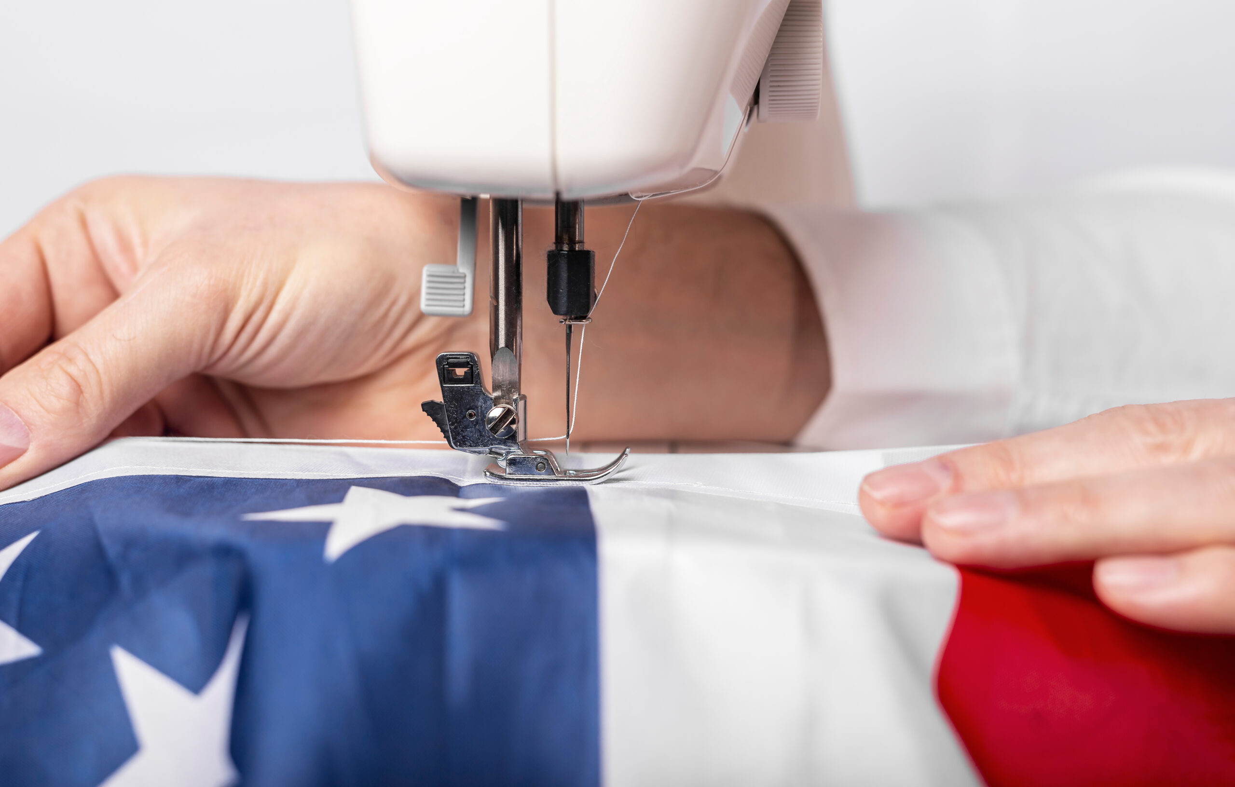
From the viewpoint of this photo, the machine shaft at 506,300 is 209 mm away.
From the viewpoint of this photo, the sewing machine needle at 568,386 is 205 mm away.
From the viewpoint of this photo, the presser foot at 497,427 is 206 mm away.
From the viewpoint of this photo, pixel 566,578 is 153 mm away.
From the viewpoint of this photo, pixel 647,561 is 155 mm away.
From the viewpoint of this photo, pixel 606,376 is 311 mm away.
